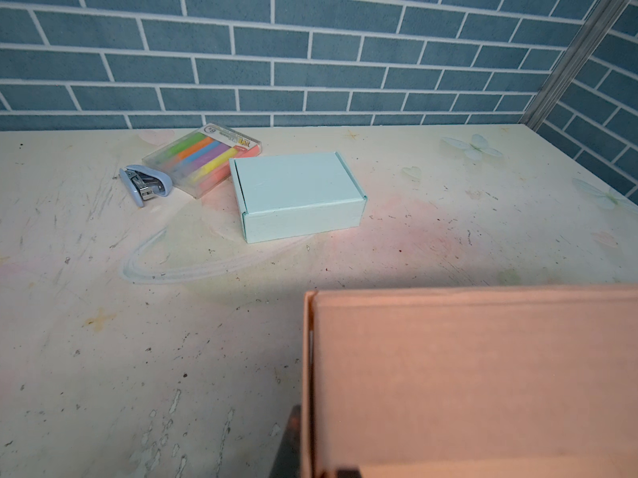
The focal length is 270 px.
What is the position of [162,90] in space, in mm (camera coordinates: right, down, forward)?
(-264, -230, 462)

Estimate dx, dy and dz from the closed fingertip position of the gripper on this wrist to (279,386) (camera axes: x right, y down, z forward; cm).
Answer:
(-3.1, 6.0, 13.1)

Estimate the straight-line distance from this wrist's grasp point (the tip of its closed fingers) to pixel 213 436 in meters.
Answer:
0.151

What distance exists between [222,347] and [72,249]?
203 millimetres

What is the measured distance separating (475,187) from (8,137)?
73.0 cm

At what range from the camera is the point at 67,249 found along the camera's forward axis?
11.12 inches

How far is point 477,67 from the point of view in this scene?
59.8 cm

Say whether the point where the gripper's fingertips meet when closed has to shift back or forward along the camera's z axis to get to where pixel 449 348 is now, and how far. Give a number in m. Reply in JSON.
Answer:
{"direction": "back", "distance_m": 0.024}

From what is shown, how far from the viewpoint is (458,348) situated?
66 millimetres

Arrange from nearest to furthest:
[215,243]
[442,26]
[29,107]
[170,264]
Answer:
[170,264]
[215,243]
[29,107]
[442,26]

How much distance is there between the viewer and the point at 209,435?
19.2 centimetres

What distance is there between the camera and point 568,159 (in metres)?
0.594

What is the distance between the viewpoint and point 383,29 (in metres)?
0.497

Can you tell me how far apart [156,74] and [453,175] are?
519mm

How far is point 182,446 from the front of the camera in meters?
0.185

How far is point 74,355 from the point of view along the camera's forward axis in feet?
0.706

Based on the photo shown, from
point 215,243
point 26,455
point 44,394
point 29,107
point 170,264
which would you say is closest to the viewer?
point 26,455

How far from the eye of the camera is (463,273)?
1.104ft

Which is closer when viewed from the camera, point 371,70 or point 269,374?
point 269,374

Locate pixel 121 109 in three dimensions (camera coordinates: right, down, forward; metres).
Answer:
(-0.336, -0.203, 0.463)

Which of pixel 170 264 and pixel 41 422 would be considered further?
pixel 170 264

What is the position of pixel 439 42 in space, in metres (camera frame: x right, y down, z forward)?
(0.225, -0.342, 0.541)

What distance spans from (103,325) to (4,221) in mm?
195

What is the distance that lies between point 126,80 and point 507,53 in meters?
0.722

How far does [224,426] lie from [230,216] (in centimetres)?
22.3

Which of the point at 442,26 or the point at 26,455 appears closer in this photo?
the point at 26,455

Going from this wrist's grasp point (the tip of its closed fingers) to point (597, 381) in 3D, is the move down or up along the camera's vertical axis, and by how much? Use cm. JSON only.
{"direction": "up", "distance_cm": 2.6}
